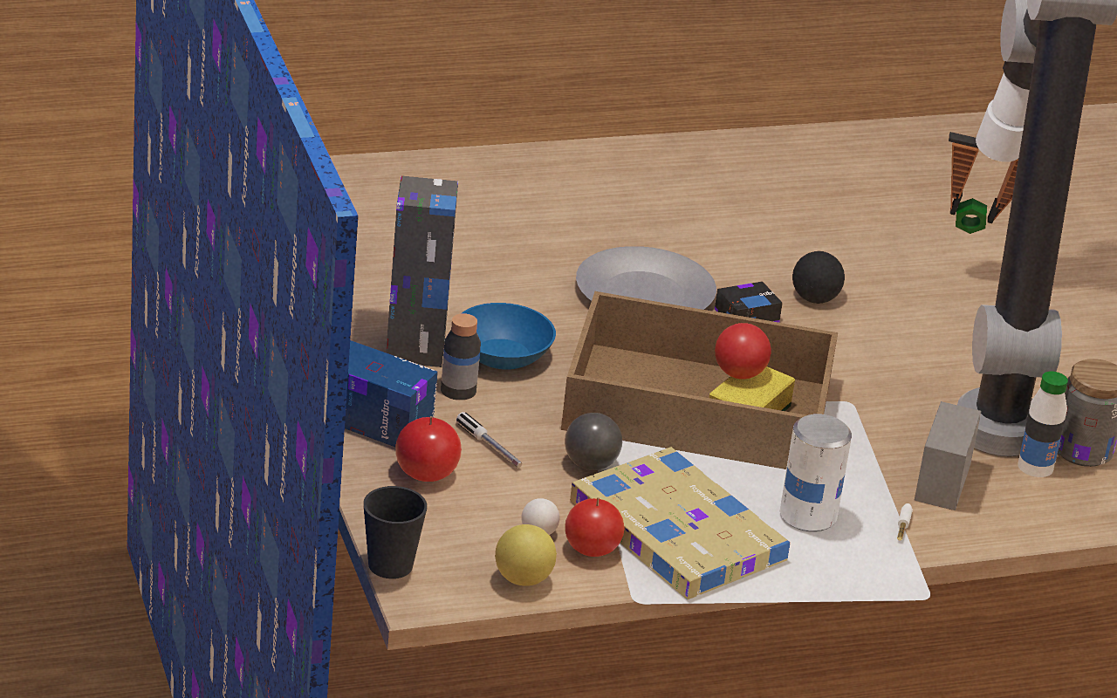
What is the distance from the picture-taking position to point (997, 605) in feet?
14.065

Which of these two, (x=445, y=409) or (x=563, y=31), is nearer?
(x=445, y=409)

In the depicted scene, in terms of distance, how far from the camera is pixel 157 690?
3.947 metres

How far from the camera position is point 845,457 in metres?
3.263

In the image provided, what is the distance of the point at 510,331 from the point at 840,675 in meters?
0.847

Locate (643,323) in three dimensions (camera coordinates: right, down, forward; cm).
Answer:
(10.4, -3.1, 356.4)

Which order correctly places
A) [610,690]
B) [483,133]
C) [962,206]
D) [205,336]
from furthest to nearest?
[483,133] > [610,690] > [962,206] > [205,336]

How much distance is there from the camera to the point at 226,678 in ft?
11.618

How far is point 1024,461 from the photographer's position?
11.295 feet

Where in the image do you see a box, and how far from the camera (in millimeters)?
(421, 270), 3450 millimeters

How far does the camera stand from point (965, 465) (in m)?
3.355

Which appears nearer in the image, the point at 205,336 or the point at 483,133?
the point at 205,336

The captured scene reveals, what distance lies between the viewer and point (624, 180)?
3.958 m

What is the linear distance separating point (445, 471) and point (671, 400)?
28.5 cm

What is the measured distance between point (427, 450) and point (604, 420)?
0.696 ft

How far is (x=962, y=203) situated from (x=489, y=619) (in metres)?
0.976

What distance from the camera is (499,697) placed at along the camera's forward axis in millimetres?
4001

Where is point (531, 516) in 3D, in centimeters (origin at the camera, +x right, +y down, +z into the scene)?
(-2.9, 18.5, 322.5)
